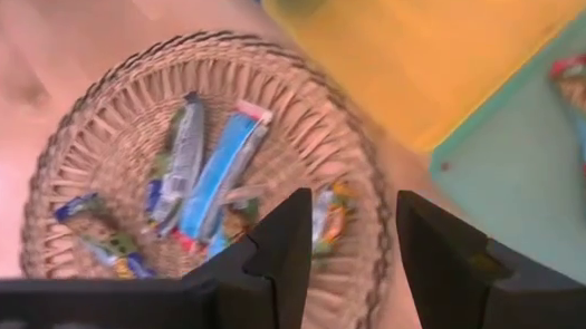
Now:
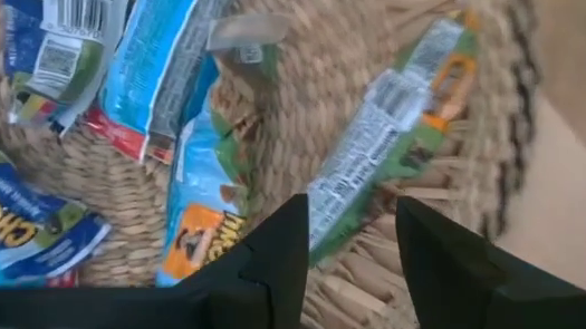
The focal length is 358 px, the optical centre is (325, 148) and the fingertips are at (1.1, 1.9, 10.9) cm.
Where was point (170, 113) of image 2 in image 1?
[207, 230]
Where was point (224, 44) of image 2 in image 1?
[231, 200]
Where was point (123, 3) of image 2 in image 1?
[193, 180]
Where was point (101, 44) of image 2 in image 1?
[181, 198]
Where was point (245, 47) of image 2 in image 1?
[238, 202]
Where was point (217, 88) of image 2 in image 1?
[225, 220]
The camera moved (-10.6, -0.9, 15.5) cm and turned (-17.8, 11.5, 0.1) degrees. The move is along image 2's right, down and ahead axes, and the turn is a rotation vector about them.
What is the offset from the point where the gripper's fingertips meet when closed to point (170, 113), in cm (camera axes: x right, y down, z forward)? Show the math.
Same point in image 1: (207, 230)
Lens distortion: small
Corrected for the turn = (207, 230) rotated by (17.8, -11.5, -0.1) degrees = (124, 120)
Parallax in x = 124 - 170 = -46 px
Pixels from centre = 124 - 325 = -201 px
Depth = (focal length · move right - pixels from centre · move ahead) / parallax = (358 · (-10.6) - (-201) · 15.5) / (-46) = (-3794.8 - (-3115.5)) / (-46) = -679.3 / (-46) = 14.8 cm
Right of the camera = (x - centre x) · depth / focal length = (170 - 325) · 14.8 / 358 = -6.4 cm
Down from the camera = (y - centre y) · depth / focal length = (113 - 148) · 14.8 / 358 = -1.4 cm
From the fingertips = (right, down, depth) - fingertips = (-6.4, -1.4, 14.8) - (1.1, 1.9, 10.9) = (-7.5, -3.3, 3.9) cm
Between the fingers? no
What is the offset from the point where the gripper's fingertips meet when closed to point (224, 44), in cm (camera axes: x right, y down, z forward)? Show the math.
Same point in image 1: (231, 200)
Lens distortion: small
Corrected for the turn = (231, 200) rotated by (17.8, -11.5, -0.1) degrees = (148, 87)
Parallax in x = 148 - 224 = -76 px
Pixels from centre = 148 - 325 = -177 px
Depth = (focal length · move right - pixels from centre · move ahead) / parallax = (358 · (-10.6) - (-177) · 15.5) / (-76) = (-3794.8 - (-2743.5)) / (-76) = -1051.3 / (-76) = 13.8 cm
Right of the camera = (x - centre x) · depth / focal length = (224 - 325) · 13.8 / 358 = -3.9 cm
Down from the camera = (y - centre y) · depth / focal length = (44 - 148) · 13.8 / 358 = -4.0 cm
From the fingertips = (right, down, depth) - fingertips = (-3.9, -4.0, 13.8) - (1.1, 1.9, 10.9) = (-5.0, -5.9, 2.9) cm
Between the fingers? no
